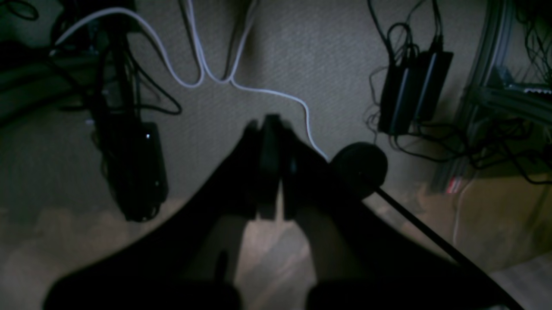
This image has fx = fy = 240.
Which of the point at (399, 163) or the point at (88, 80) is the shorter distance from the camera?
The point at (88, 80), I think.
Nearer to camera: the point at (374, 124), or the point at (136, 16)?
The nearer one is the point at (136, 16).
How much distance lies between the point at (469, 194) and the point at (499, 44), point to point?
That's roughly 0.532 m.
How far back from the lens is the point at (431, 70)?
About 0.579 m from the camera.
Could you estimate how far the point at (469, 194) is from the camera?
0.889 m from the camera.
